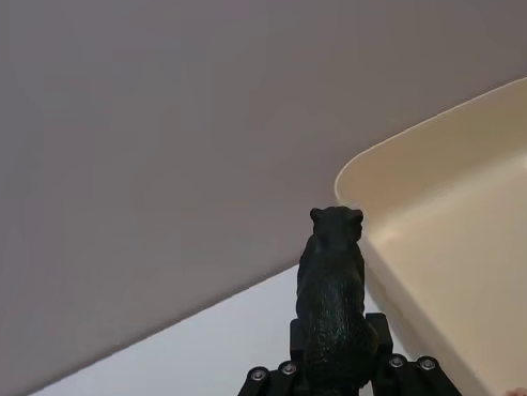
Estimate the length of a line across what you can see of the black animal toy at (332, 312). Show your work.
Real size ~ 2.5 cm
Endpoints: (297, 317), (364, 309)
Apparent size = sqrt((364 - 297)**2 + (317 - 309)**2) = 67 px
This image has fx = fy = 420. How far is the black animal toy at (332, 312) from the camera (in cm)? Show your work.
Depth = focal length * real size / apparent size = 420 * 2.5 / 67 = 15.7 cm
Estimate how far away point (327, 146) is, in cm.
34.7
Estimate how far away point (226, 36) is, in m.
0.273
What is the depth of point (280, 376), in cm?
15.2
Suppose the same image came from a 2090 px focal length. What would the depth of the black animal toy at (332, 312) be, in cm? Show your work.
Depth = focal length * real size / apparent size = 2090 * 2.5 / 67 = 78.0 cm
